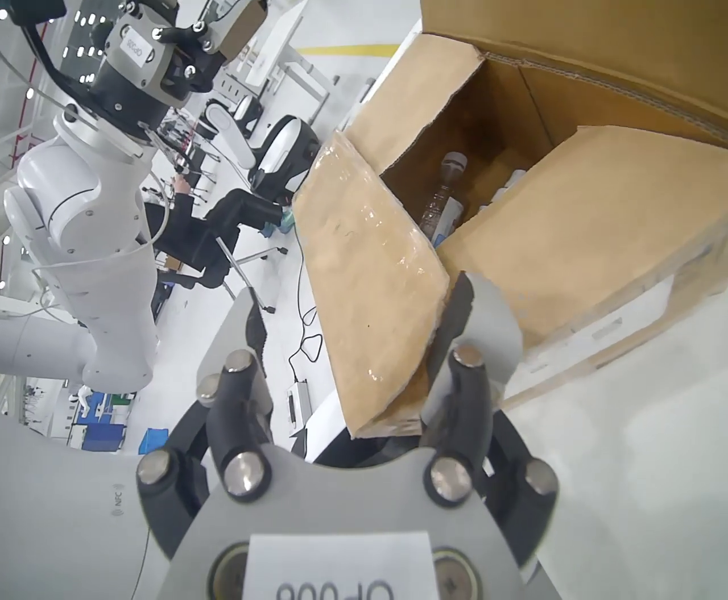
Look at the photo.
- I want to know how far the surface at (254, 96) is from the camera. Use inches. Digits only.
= 143.6
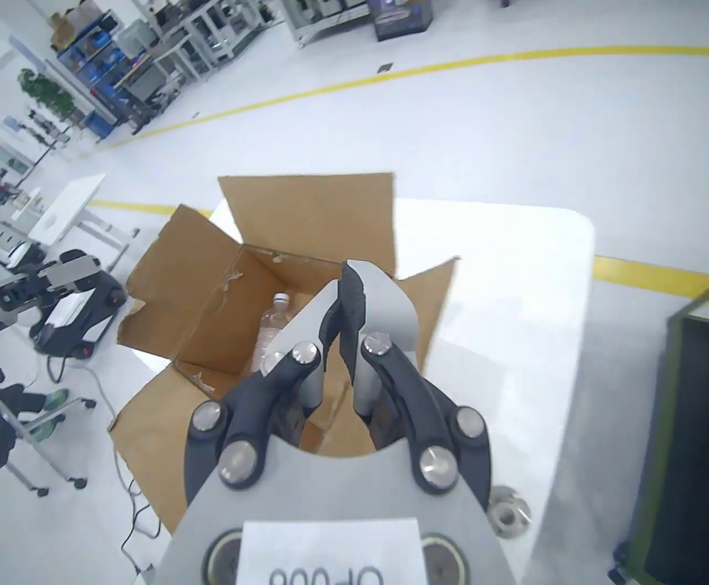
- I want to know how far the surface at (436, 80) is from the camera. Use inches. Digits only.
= 69.0
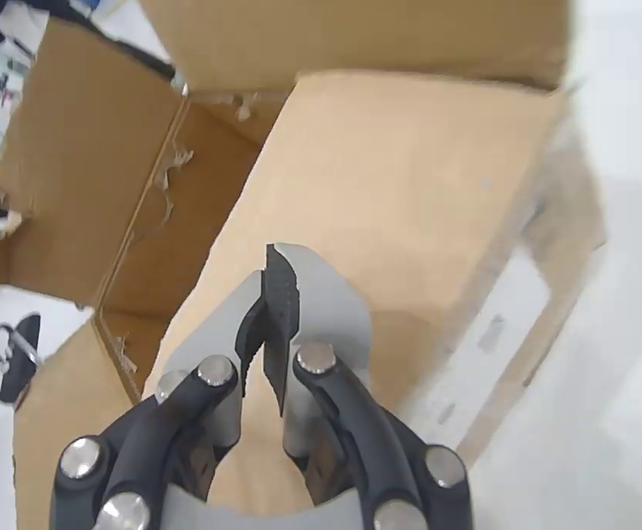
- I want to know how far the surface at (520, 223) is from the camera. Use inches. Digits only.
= 5.3
